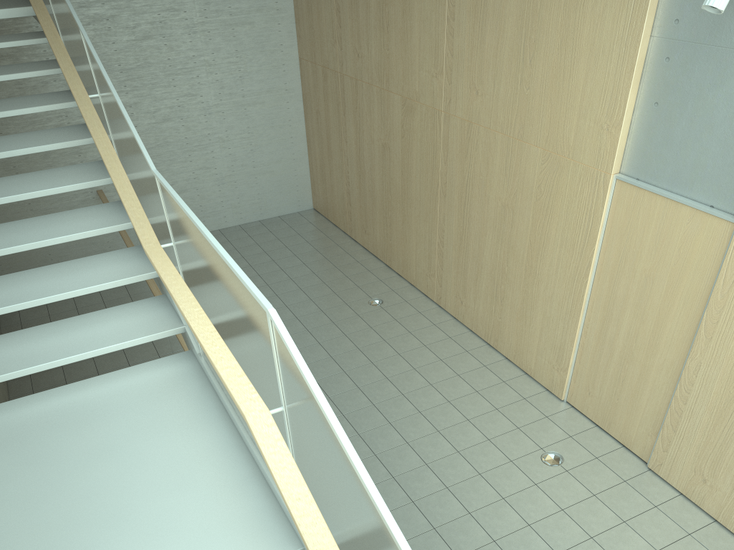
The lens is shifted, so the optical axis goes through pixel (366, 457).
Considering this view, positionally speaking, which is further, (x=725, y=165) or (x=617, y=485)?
(x=617, y=485)

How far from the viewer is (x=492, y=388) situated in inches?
234

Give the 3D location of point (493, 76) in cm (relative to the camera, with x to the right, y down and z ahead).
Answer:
(106, -320, 512)

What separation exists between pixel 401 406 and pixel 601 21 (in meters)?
3.23

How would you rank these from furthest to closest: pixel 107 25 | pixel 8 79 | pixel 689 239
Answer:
pixel 107 25 → pixel 8 79 → pixel 689 239

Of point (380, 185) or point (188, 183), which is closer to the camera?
point (380, 185)

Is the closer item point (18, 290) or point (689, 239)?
point (18, 290)

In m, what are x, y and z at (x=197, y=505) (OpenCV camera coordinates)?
(-0.76, 0.22, 2.74)

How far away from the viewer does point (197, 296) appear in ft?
9.73

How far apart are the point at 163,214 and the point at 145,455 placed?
1220 mm

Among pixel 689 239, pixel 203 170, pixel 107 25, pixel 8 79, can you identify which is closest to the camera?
pixel 689 239

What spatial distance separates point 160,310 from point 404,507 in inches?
90.6

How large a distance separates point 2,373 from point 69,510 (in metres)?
1.13

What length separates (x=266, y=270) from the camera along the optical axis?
26.6ft

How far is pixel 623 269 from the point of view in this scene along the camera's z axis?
182 inches

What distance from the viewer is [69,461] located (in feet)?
9.81

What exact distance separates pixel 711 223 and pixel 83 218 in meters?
4.14

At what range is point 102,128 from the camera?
3.42 metres

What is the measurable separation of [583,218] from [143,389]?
357cm

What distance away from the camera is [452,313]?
6979 millimetres

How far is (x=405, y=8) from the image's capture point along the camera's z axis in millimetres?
5877

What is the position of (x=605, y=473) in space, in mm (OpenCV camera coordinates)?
(1964, 137, 5019)

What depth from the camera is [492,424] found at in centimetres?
555
